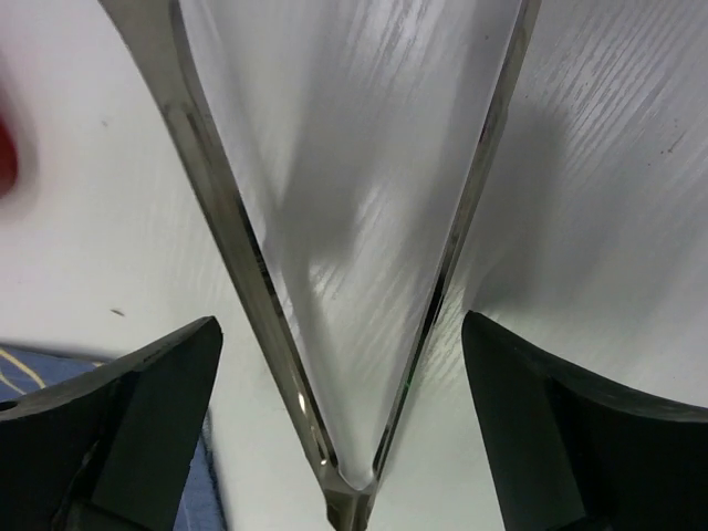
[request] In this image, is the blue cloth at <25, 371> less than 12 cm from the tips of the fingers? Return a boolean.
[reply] False
